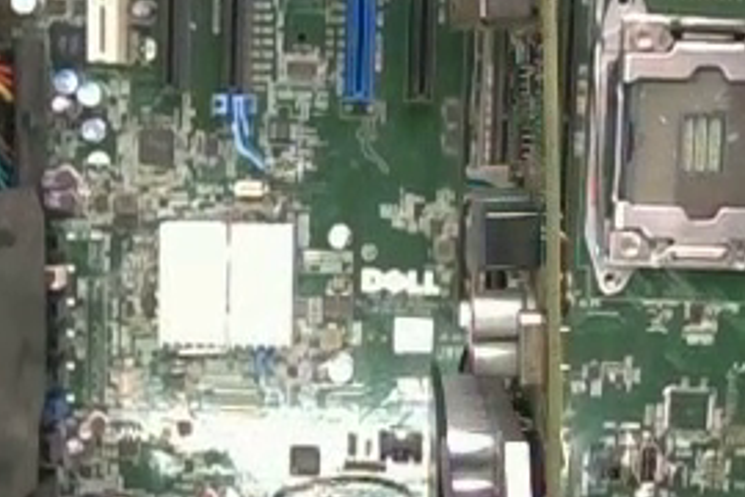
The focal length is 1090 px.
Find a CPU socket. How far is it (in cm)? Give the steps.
Position in the image: (702, 125)
Opposite edges: (694, 268), (707, 19)
Size in pixels = √((707 − 694)² + (268 − 19)²) = 249 px
Physical size ≈ 8.3 cm
Depth = focal length × physical size / size in pixels = 1090 × 8.3 / 249 = 36.3 cm
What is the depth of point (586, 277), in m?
0.37
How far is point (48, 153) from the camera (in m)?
0.35
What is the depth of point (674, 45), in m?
0.36
